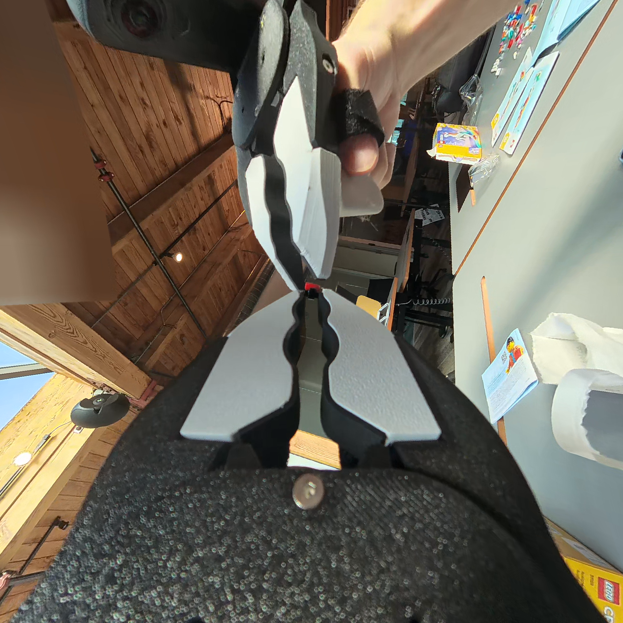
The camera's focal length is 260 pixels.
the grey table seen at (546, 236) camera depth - 0.42 meters
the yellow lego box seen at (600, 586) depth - 0.21 meters
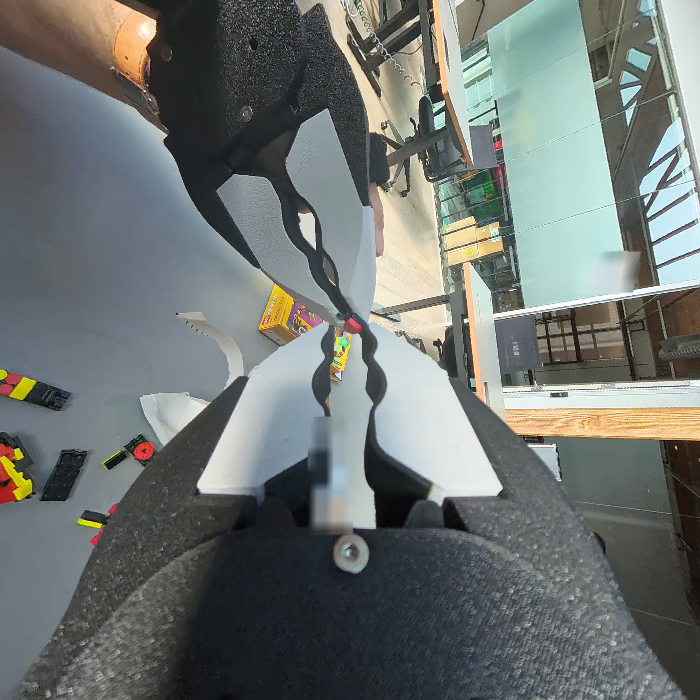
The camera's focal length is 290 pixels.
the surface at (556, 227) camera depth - 3.35 meters
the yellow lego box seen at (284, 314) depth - 0.41 meters
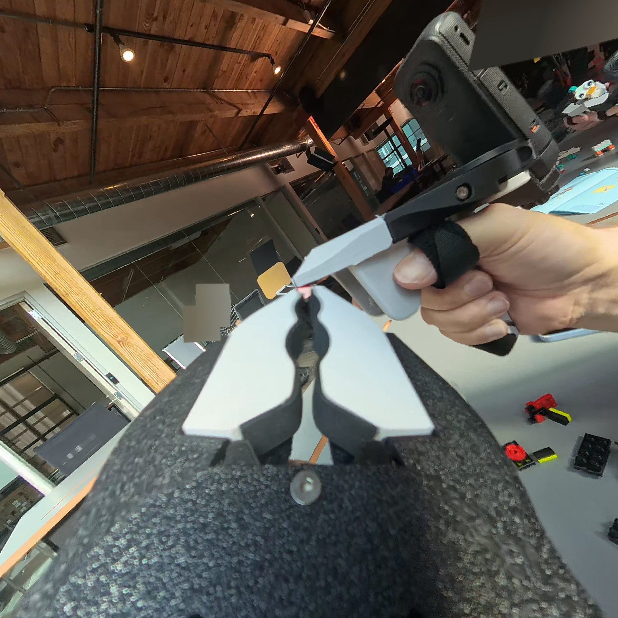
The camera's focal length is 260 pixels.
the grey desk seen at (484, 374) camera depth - 0.38 meters
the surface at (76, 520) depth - 1.14 meters
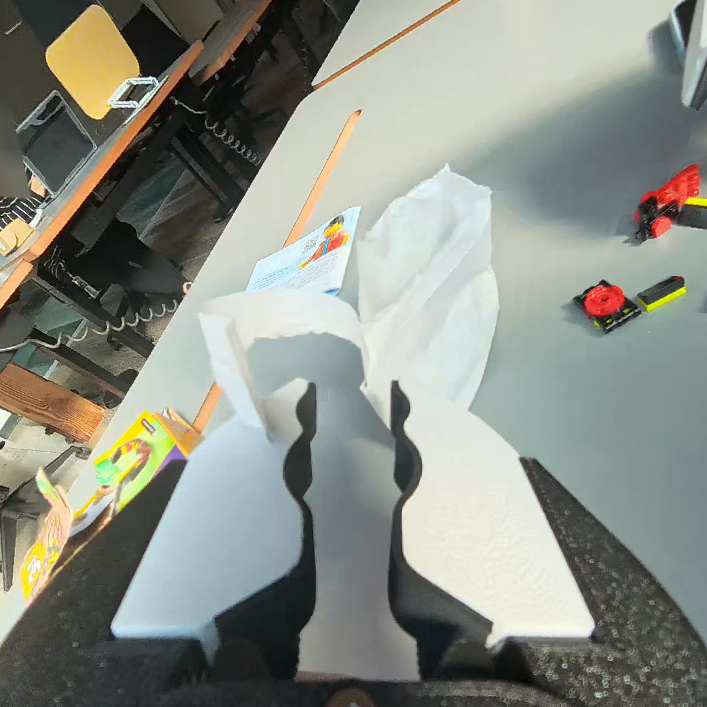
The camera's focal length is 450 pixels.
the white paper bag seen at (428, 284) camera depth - 0.18 meters
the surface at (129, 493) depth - 0.27 meters
